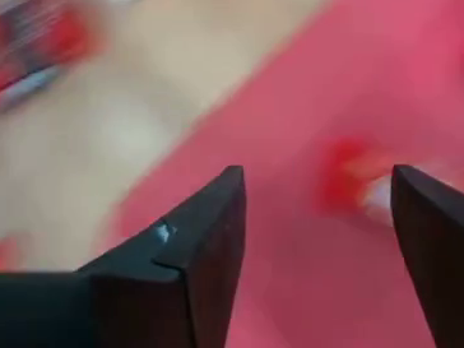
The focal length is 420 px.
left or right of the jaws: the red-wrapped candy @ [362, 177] Right
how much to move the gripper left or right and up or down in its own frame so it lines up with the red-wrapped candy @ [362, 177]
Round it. Right 3 centimeters and down 4 centimeters
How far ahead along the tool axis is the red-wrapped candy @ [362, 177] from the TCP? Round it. 8 centimeters
